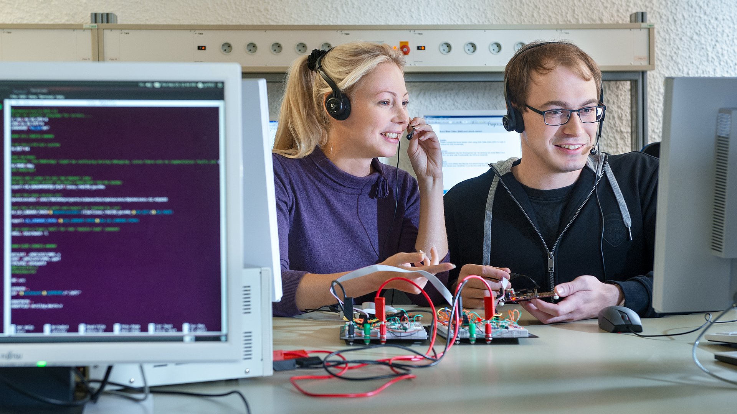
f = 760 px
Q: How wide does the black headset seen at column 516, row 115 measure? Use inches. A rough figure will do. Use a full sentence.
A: Side to side, the width of the black headset seen at column 516, row 115 is about 7 in.
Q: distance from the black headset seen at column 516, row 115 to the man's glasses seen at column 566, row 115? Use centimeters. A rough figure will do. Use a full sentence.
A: Measured in 3D, the distance from the black headset seen at column 516, row 115 to the man's glasses seen at column 566, row 115 is 10 cm.
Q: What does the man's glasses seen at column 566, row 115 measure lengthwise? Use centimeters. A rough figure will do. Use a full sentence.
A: The physical length of the man's glasses seen at column 566, row 115 comes to roughly 14 cm.
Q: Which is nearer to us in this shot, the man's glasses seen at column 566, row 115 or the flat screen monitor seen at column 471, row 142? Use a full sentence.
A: Comparing the man's glasses seen at column 566, row 115 and the flat screen monitor seen at column 471, row 142, the smaller distance from the camera belongs to the man's glasses.
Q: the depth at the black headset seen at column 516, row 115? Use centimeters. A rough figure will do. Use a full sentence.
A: The distance from the camera to the black headset seen at column 516, row 115 is 142 cm.
